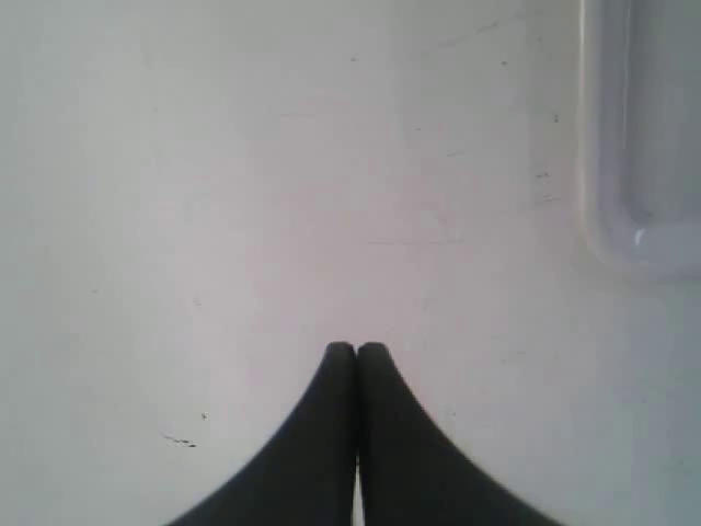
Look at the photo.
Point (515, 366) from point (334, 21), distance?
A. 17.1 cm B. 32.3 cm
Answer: A
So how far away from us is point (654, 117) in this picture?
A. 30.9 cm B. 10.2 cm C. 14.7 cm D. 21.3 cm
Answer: D
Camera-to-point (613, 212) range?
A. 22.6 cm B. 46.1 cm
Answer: A
